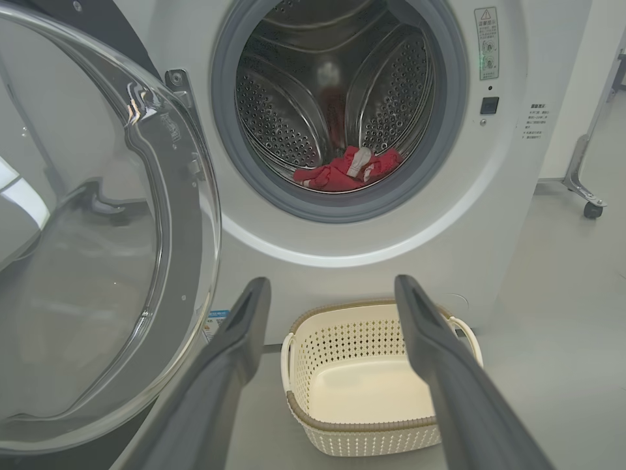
Input: Along the viewing direction, how far away is pixel [349, 57]? Report lengths in cm. Digits only.
Output: 62.0
Input: How far does the camera sit from pixel [512, 311]? Report lengths in cm. Digits only.
Output: 66.8
Input: Estimate the distance from the camera to the steel drum at [332, 111]. Report lengths in cm. Digits only.
Output: 70.0
Input: Depth estimate for pixel [353, 193], please. Report lengths in cm. Digits only.
Output: 48.5
Input: Which is further off, pixel [587, 269] or pixel [368, 444]?
Output: pixel [587, 269]
